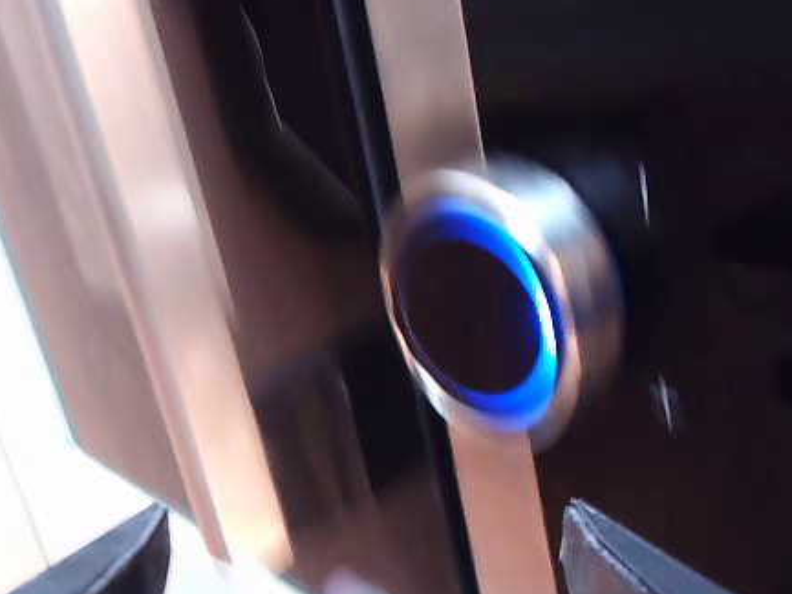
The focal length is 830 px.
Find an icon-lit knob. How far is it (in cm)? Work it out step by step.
Pixel: (502, 291)
Edges: (481, 171), (527, 432)
Span in pixels = √((527 - 481)² + (432 - 171)²) = 265 px
Real span ≈ 5.0 cm
Distance from the camera = focal length × real span / span in pixels = 830 × 5.0 / 265 = 15.7 cm
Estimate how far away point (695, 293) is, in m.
0.14
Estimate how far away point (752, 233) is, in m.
0.13
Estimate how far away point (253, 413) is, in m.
0.22
